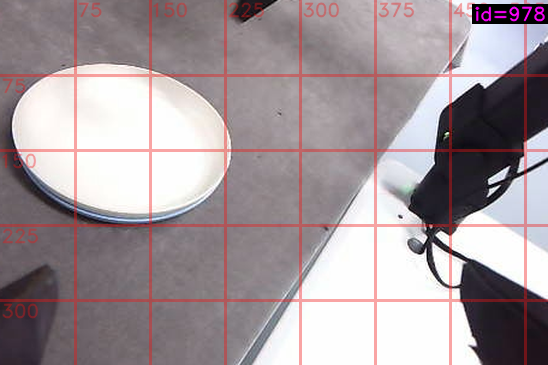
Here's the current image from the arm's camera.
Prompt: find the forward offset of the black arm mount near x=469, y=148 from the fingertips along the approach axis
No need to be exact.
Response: ~387 mm

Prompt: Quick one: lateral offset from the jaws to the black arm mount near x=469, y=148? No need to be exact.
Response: 198 mm right

